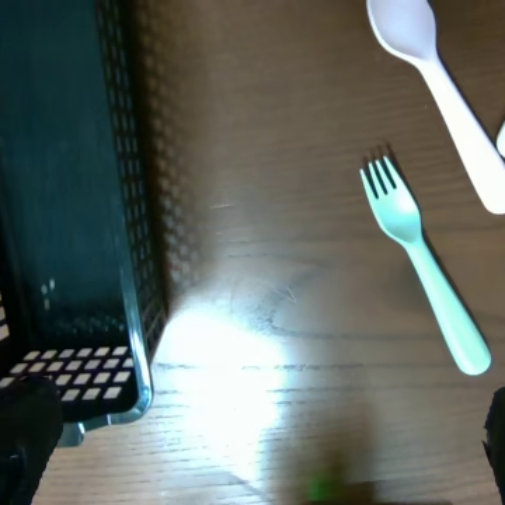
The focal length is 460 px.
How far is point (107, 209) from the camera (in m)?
0.29
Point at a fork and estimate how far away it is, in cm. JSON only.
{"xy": [393, 204], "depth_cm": 28.2}
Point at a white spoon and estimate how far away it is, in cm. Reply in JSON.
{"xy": [411, 28], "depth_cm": 25.7}
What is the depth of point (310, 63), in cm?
27.1
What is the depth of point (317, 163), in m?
0.28
